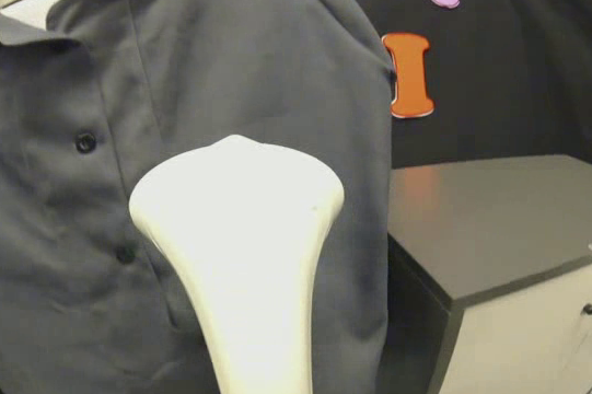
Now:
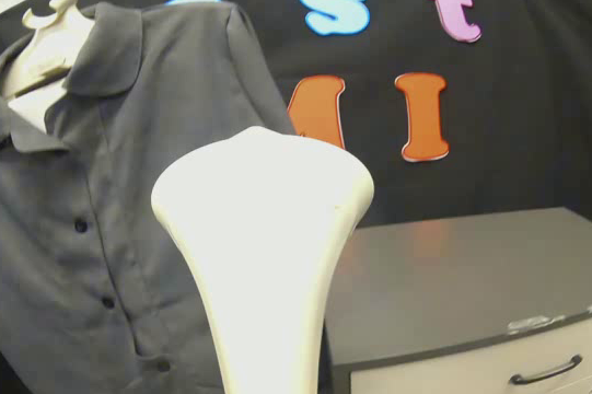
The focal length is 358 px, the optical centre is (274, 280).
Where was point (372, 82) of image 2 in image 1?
hidden
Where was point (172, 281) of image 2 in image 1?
hidden
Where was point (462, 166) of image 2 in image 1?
[446, 124]
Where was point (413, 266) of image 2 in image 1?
[470, 202]
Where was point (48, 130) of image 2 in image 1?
[51, 27]
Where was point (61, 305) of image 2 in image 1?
[53, 270]
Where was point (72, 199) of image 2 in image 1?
[75, 107]
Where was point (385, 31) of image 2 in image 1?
out of view
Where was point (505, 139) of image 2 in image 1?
[484, 100]
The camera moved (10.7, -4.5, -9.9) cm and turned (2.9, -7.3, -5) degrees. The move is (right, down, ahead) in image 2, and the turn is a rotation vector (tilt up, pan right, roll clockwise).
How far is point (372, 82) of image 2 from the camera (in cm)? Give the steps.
Match in image 1: hidden, so can't triangulate
Depth ≈ 87.2 cm
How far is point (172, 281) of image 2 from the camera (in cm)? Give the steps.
Match in image 1: hidden, so can't triangulate
Depth ≈ 37.0 cm
